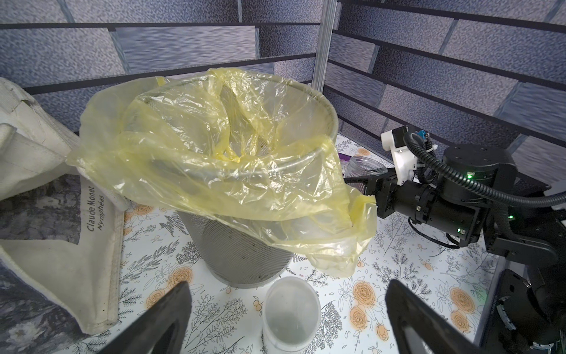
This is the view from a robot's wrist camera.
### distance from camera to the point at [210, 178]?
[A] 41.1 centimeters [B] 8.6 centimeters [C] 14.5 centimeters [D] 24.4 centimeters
C

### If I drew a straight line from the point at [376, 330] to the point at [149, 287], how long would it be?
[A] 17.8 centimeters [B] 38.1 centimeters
B

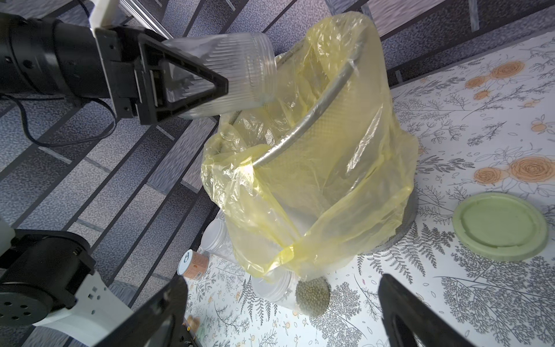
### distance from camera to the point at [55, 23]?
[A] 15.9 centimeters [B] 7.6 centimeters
A

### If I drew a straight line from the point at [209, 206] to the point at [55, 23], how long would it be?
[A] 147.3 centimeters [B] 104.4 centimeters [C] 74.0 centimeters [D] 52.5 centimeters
C

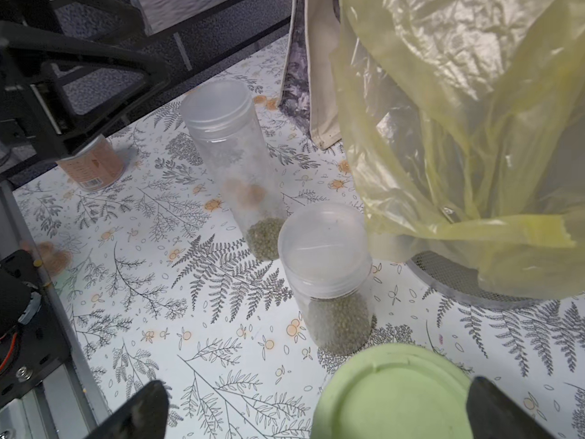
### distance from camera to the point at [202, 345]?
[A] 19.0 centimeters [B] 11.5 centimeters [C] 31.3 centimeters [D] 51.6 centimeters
C

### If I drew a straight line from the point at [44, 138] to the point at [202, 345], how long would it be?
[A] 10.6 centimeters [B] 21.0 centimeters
B

